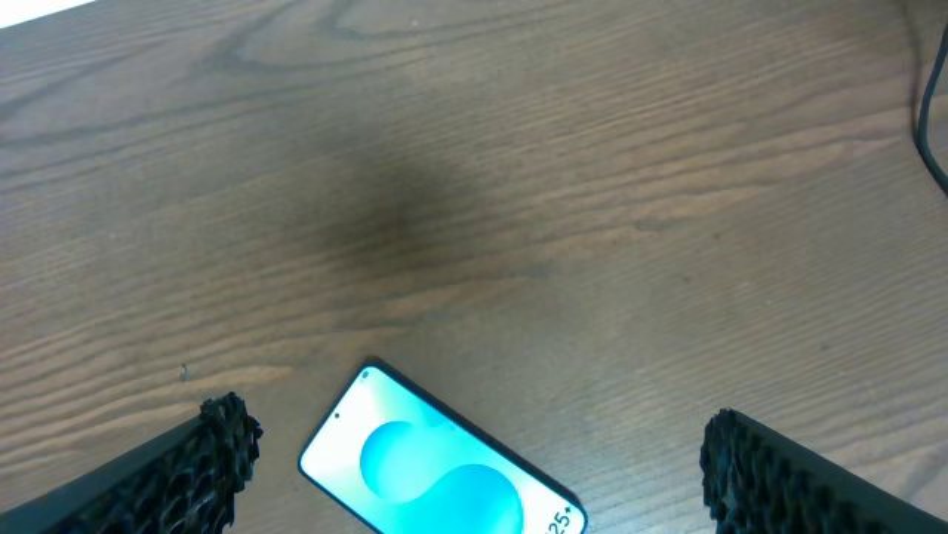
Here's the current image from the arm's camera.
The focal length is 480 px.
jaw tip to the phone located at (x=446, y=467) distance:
19.7 cm
